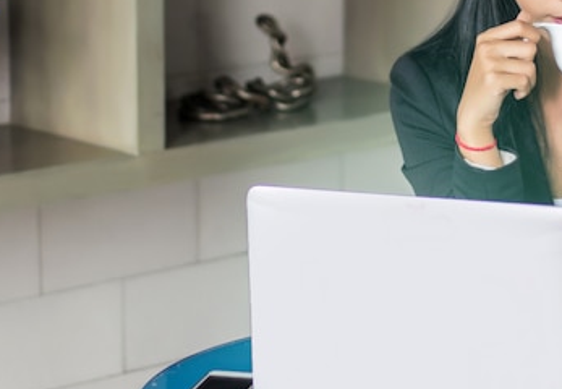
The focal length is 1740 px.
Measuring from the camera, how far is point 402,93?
93.4 inches

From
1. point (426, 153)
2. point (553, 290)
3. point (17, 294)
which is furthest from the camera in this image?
point (17, 294)

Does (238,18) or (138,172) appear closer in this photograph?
(138,172)

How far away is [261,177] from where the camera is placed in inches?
122

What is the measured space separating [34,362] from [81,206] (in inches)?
10.5

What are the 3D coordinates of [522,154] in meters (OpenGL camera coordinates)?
(0.32, 0.05, -2.30)

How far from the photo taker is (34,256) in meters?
2.86

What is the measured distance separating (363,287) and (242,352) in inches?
14.6

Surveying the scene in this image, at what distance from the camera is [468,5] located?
2.32 m

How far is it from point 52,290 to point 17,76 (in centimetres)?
36

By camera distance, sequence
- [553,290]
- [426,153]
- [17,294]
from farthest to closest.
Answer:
[17,294]
[426,153]
[553,290]

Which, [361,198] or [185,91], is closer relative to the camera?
[361,198]

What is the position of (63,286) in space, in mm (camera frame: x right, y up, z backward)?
(-358, -151, -2901)

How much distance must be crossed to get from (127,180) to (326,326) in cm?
92

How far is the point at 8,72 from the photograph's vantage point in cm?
284

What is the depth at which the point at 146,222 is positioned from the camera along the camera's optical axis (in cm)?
298

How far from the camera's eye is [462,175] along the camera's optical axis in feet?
7.12

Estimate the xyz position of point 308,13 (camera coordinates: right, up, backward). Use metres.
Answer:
(0.05, 0.33, -3.17)

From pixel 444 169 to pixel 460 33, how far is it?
194 millimetres

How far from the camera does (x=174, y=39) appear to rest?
3023 mm

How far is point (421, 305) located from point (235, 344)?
431mm

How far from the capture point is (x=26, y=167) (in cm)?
253

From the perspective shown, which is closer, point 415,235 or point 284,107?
point 415,235
